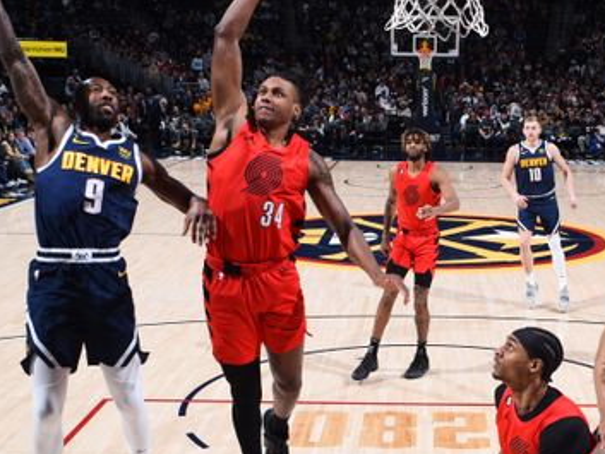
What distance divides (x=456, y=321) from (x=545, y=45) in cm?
2685

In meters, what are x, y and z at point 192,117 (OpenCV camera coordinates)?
(-2.88, -2.91, 27.84)

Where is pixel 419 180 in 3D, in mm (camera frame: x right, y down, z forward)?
(896, -356, 7759)

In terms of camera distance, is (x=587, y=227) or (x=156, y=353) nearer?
(x=156, y=353)

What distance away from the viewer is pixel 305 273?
1164cm

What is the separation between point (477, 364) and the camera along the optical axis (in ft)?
26.6

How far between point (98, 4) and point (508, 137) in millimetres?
15452

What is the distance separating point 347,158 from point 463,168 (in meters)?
3.64

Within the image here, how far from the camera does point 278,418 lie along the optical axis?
4.81 metres

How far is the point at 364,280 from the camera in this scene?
36.8 feet

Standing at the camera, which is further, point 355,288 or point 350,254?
point 355,288

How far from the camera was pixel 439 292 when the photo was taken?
35.1 ft

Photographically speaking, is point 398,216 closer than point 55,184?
No

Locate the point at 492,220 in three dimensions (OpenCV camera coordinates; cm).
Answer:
(295, -11, 1552)

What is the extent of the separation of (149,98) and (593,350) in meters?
21.3

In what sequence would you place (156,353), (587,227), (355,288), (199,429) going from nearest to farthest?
(199,429) → (156,353) → (355,288) → (587,227)

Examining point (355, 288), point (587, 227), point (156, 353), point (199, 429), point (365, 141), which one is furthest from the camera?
point (365, 141)

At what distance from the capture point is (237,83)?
13.8 ft

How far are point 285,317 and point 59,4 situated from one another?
103ft

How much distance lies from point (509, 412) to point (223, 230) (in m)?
1.40

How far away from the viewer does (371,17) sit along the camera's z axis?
34.8 metres

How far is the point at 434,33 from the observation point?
16.1 metres

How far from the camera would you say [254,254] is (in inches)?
169
